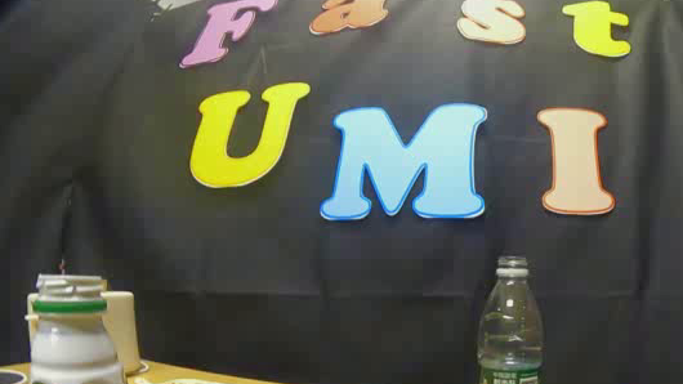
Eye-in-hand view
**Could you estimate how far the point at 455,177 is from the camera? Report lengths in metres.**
0.830 m.

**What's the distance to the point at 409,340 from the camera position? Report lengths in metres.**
0.745 m.

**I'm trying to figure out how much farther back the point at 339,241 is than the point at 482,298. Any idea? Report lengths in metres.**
0.134 m.

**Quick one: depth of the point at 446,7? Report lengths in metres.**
1.038 m.

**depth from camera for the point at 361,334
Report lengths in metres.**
0.780 m.

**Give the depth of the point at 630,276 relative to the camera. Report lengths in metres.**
0.644 m.

